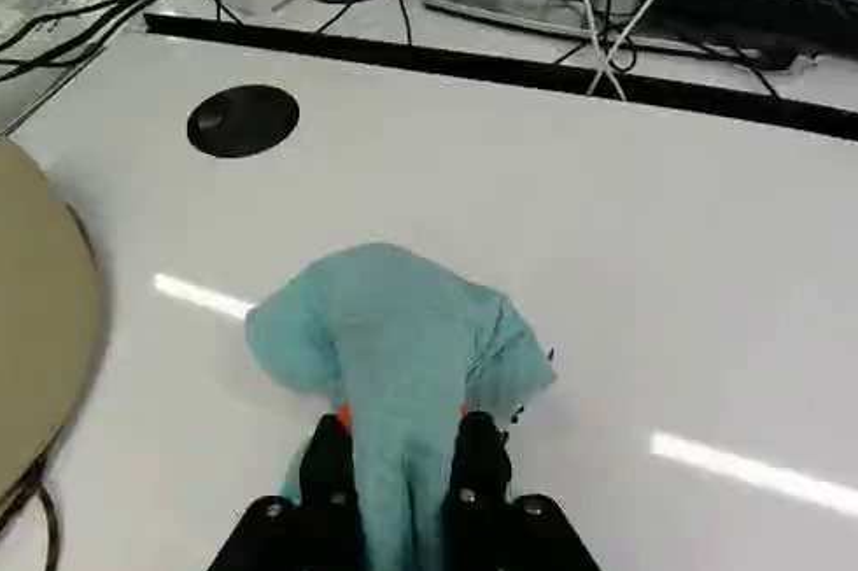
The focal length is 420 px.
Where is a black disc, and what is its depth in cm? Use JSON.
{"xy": [240, 121], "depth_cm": 32.0}
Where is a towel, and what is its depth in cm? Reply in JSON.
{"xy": [377, 330], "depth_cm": 15.5}
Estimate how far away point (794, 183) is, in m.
0.268
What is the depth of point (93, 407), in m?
0.215
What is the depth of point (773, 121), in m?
0.309
